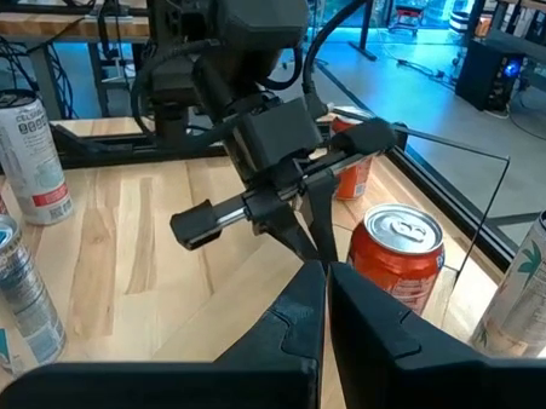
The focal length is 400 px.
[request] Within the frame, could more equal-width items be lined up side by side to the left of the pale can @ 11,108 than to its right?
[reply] no
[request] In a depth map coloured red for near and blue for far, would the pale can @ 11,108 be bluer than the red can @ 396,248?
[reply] yes
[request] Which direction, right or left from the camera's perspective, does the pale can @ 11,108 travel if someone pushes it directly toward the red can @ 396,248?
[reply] right
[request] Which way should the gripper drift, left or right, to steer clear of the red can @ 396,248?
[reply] left
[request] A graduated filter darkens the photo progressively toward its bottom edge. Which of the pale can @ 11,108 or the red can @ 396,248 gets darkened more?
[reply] the red can
